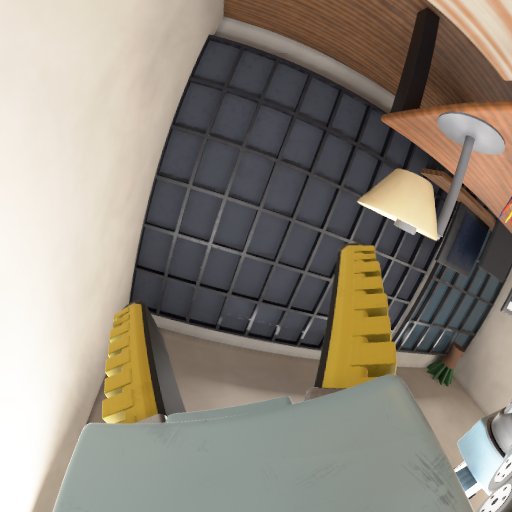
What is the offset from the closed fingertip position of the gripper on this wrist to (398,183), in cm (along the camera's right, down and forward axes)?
(37.5, -20.9, 44.2)

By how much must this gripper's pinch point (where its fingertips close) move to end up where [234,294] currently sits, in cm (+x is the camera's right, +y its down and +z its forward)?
(-17.1, 29.8, 199.1)

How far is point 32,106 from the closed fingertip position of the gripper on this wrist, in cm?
59.0

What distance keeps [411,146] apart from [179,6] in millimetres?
2052

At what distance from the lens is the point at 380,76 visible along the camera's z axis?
159.2 centimetres

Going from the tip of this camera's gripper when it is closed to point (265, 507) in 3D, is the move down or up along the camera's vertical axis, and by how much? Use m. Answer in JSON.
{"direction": "down", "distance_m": 0.017}

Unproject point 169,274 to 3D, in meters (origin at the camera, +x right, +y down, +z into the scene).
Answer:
(-0.706, 0.151, 2.032)

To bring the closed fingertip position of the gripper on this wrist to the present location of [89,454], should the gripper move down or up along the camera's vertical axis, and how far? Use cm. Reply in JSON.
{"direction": "down", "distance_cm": 2.4}

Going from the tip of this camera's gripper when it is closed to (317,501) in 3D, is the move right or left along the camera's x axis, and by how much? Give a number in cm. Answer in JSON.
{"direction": "right", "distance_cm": 1.6}

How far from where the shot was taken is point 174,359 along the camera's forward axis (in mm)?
2033

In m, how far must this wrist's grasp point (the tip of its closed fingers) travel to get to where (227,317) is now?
2.19

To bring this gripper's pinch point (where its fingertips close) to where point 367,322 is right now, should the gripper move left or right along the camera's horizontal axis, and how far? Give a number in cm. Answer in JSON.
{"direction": "right", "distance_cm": 4.1}

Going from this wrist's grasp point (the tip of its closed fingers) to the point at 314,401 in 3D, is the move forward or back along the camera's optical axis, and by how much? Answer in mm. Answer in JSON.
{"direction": "back", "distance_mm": 94}

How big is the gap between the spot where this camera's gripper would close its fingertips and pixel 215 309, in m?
2.15

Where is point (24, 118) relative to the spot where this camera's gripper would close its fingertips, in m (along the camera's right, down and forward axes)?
(-0.460, -0.299, 0.181)

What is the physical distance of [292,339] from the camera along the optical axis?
244.1cm

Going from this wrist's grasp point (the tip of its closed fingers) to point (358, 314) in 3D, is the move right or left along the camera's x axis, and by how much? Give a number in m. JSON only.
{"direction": "right", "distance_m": 0.040}

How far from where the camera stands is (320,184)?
1.92 meters

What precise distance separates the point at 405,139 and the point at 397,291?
1471 millimetres

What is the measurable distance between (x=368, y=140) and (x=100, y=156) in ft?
6.26
